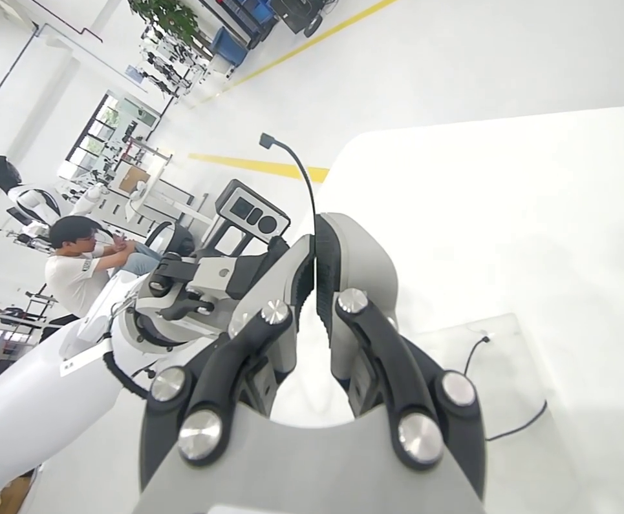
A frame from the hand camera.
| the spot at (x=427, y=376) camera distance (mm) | 75 |
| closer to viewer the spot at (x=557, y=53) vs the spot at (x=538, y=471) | spot at (x=538, y=471) |
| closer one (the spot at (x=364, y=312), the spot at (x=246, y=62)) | spot at (x=364, y=312) |
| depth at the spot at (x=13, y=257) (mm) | 4558 |
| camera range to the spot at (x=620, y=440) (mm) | 181 |
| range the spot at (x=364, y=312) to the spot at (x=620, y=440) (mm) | 218 |
